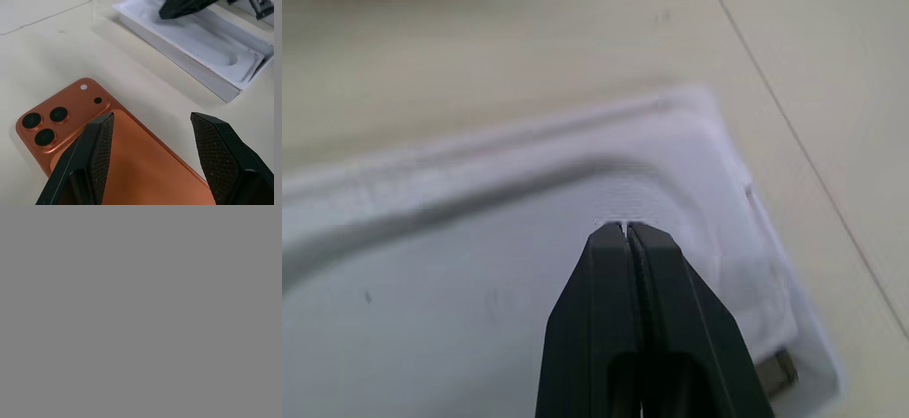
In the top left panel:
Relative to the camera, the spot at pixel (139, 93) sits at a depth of 0.179 meters.
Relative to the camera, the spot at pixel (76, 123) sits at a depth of 0.146 meters.
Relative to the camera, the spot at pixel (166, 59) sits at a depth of 0.208 meters.
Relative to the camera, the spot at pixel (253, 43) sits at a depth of 0.219 meters.
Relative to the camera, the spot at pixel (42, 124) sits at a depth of 0.144 meters.
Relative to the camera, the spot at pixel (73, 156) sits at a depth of 0.063 meters.
